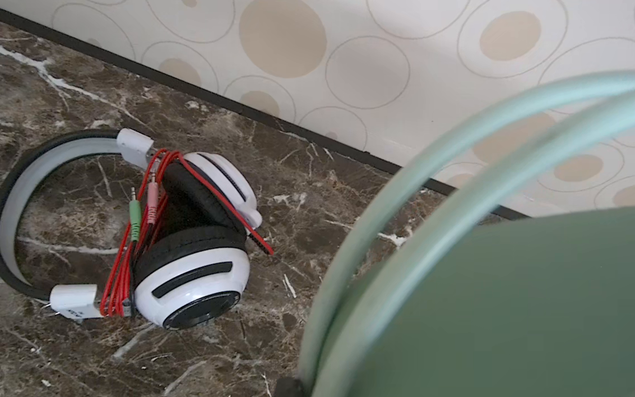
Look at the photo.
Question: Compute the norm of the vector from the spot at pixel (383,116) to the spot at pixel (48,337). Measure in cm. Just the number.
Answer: 43.1

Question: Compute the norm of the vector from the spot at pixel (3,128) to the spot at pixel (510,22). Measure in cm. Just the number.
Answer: 52.8

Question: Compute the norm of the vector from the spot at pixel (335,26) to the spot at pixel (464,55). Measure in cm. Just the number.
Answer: 14.9

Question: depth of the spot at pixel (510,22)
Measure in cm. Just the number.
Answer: 38.6

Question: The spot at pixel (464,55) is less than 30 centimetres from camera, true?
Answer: no

